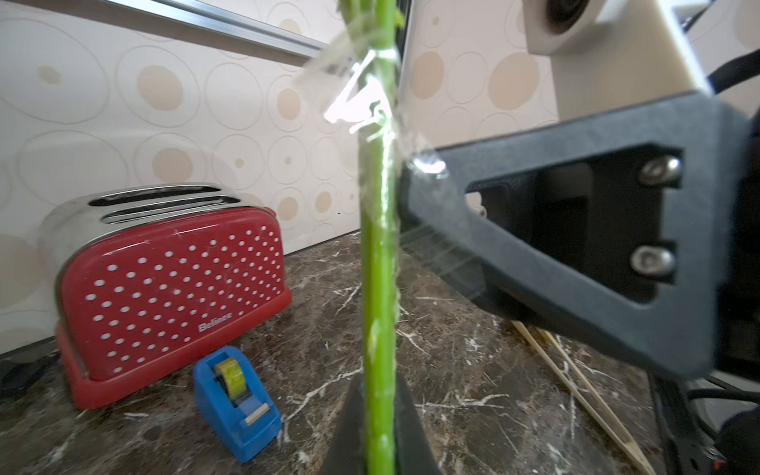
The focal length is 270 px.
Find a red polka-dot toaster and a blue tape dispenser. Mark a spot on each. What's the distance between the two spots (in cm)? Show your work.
Red polka-dot toaster: pixel (164, 259), depth ≈ 30.3 cm
Blue tape dispenser: pixel (233, 401), depth ≈ 30.1 cm
Gap in the image plane ≈ 17.0 cm
Depth gap = 30.3 − 30.1 = 0.2 cm
Total distance = √(gap in the image plane² + depth gap²) = √(17.0² + 0.2²) = 17.0 cm
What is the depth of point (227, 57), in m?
0.459
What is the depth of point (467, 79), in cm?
65.0
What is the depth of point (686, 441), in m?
0.365
